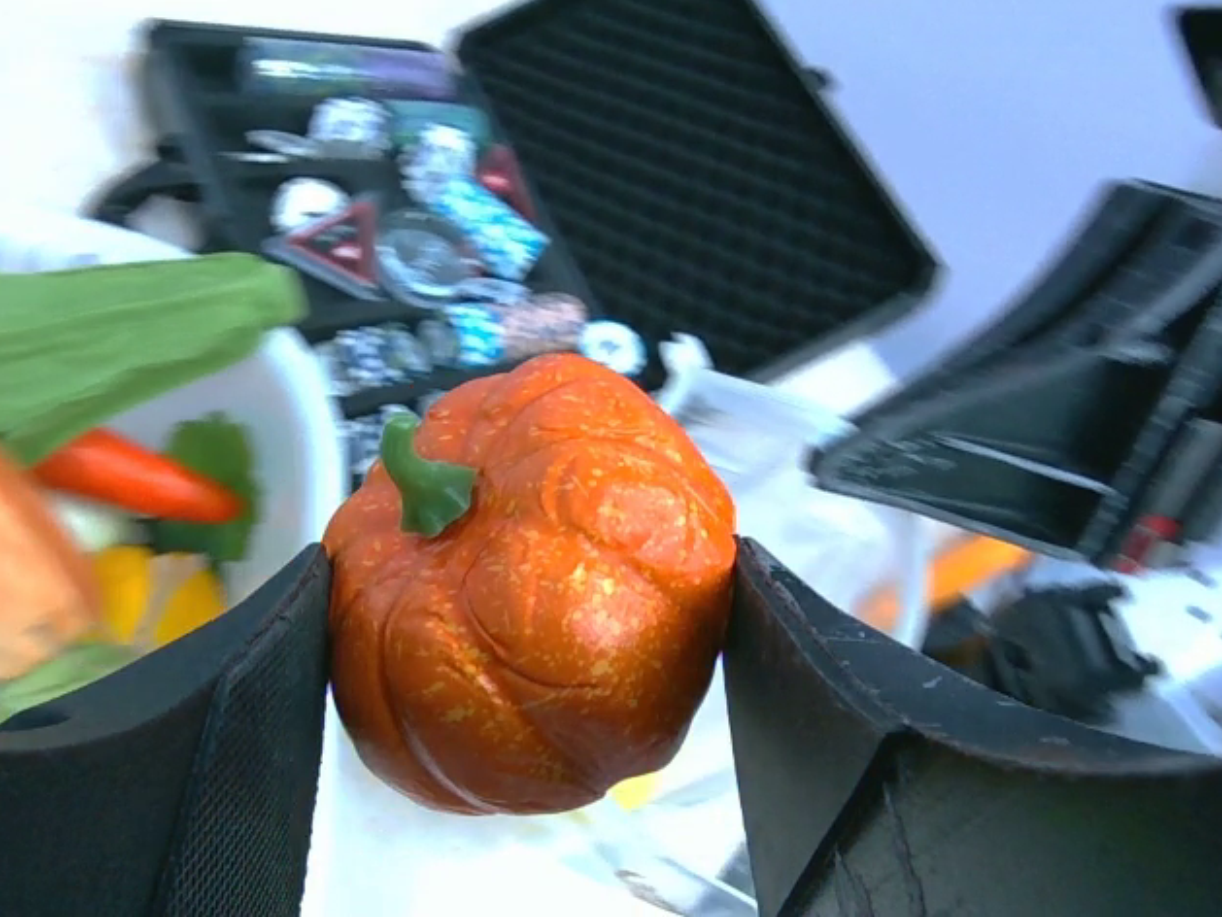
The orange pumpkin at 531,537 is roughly 6 cm across.
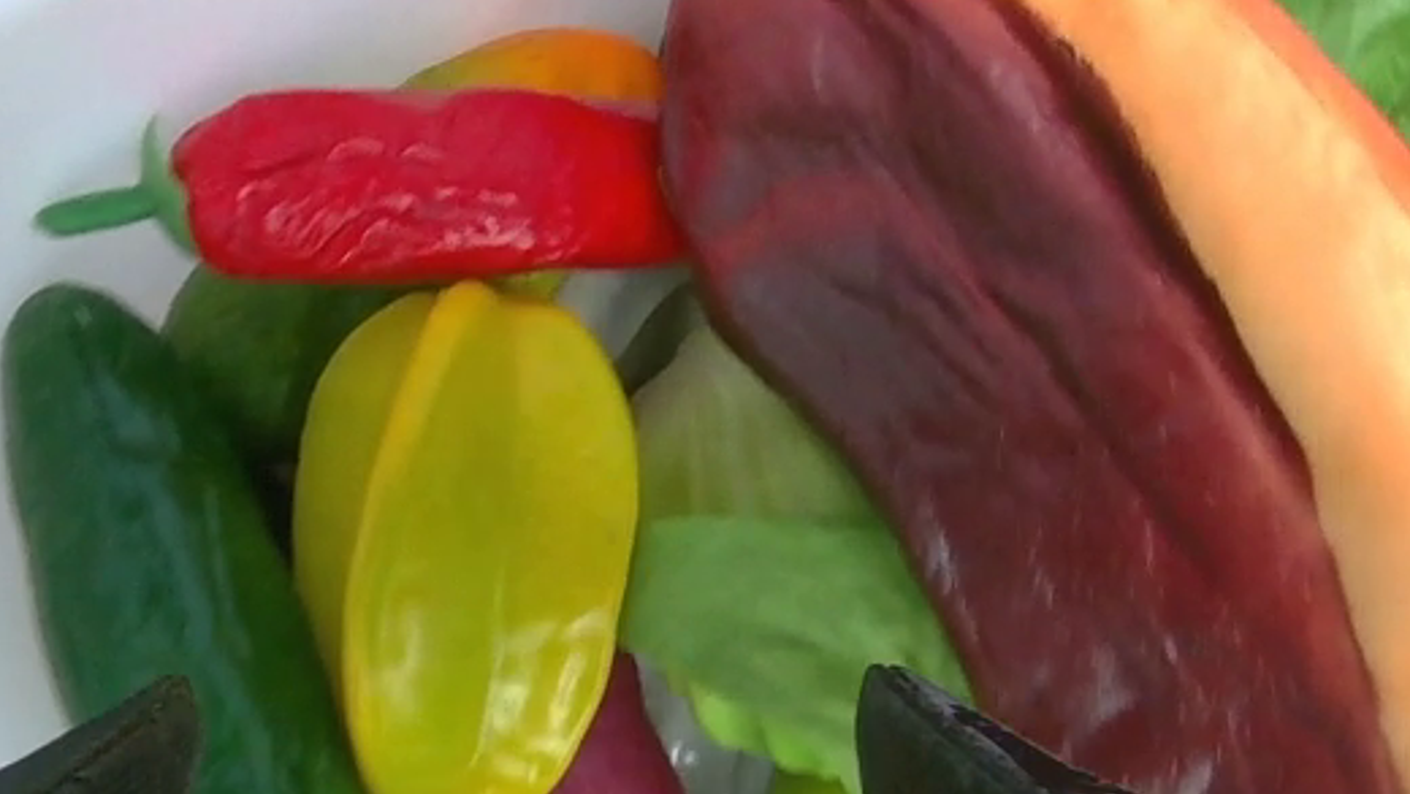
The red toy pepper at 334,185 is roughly 3 cm across.
